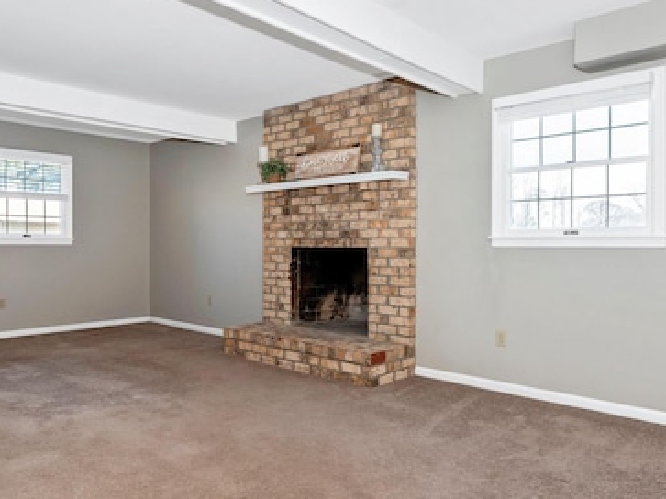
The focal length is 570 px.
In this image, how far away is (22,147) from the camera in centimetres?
629

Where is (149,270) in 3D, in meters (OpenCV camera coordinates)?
(-2.56, 0.29, 7.63)

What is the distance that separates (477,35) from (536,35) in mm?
399

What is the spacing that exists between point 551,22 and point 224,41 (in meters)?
2.16

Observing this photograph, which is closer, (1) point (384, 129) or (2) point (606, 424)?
(2) point (606, 424)

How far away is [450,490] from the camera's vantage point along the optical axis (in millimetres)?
2640

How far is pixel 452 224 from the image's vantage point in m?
4.68

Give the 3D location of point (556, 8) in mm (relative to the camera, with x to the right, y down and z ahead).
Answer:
(1330, -1457, 3600)

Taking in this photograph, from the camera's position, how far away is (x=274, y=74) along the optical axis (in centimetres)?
474

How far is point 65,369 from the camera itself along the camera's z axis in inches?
187

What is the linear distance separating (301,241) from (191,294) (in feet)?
6.99

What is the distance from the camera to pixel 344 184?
5288 millimetres

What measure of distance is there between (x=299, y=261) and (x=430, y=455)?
3.12 m

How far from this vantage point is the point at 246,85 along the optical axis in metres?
5.04

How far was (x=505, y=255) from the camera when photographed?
442 cm

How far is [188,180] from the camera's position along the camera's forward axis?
7.07m

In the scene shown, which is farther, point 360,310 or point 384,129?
point 360,310

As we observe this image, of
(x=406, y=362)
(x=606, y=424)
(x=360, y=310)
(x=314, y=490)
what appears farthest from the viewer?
(x=360, y=310)

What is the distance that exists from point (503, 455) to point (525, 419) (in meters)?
0.72

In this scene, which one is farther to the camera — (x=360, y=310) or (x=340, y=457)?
(x=360, y=310)

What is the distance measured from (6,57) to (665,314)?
494 cm

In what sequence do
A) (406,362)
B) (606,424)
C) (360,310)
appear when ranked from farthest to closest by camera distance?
1. (360,310)
2. (406,362)
3. (606,424)

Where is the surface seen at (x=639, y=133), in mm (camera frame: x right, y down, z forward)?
(1954, -751, 3901)
